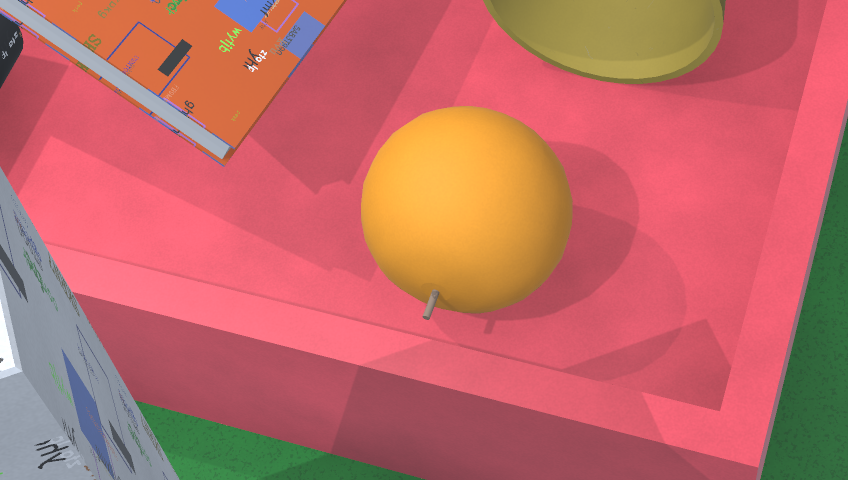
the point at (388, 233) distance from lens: 20.0 inches
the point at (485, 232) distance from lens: 19.5 inches
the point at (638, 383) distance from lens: 20.8 inches
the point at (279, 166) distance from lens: 23.3 inches
